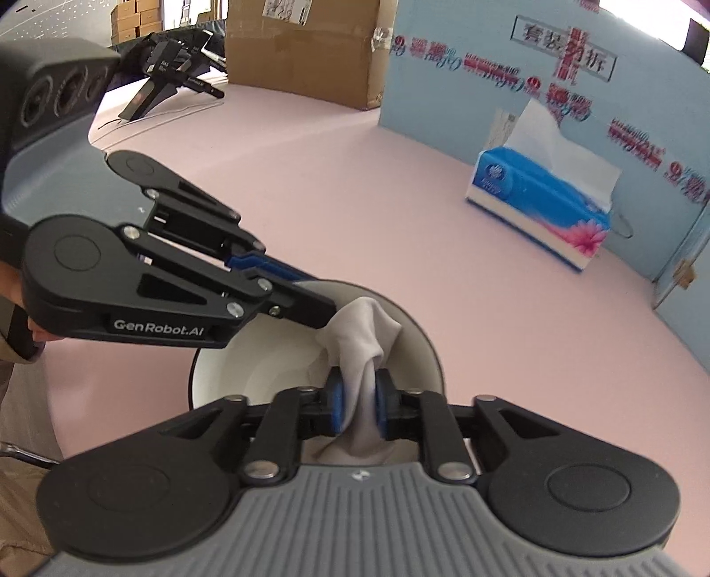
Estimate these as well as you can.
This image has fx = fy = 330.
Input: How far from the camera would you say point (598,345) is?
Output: about 23.2cm
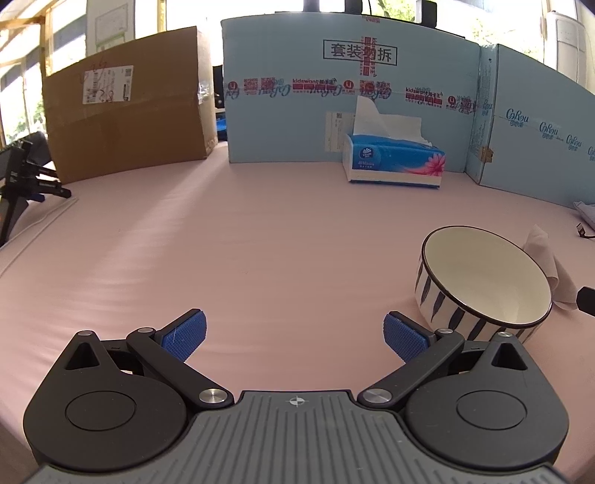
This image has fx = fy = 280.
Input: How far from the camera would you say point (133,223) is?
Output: about 32.7cm
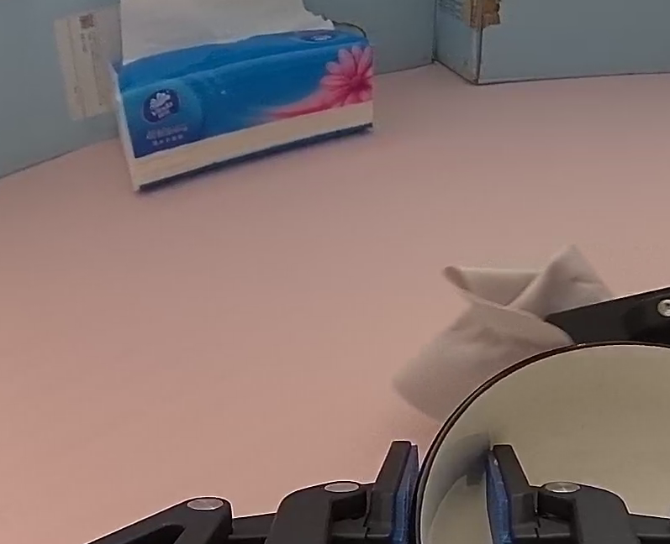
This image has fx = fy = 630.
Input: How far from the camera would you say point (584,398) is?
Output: about 16.2cm
